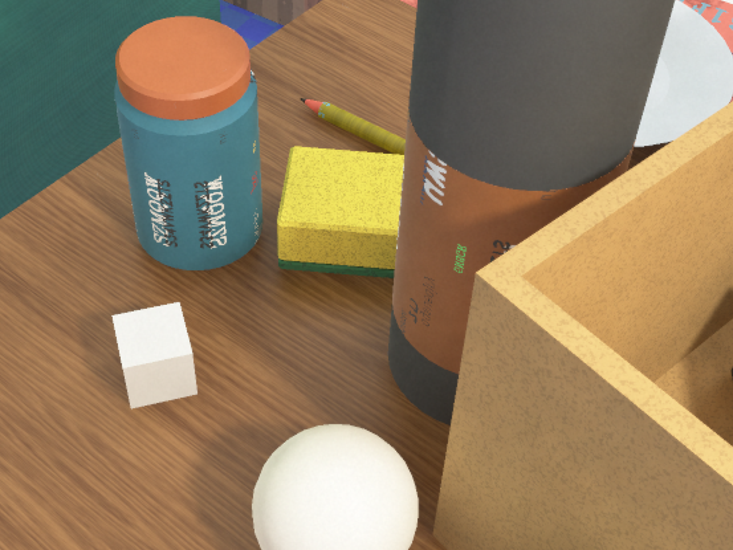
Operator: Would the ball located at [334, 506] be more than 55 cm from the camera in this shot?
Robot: no
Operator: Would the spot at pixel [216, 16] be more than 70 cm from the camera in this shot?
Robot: yes
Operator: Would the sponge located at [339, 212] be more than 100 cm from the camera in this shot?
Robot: no
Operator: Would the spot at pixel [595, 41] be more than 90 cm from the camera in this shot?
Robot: no
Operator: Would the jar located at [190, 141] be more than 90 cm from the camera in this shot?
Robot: no
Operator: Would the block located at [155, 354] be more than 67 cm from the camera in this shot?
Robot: no
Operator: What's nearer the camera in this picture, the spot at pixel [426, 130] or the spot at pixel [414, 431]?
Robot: the spot at pixel [426, 130]
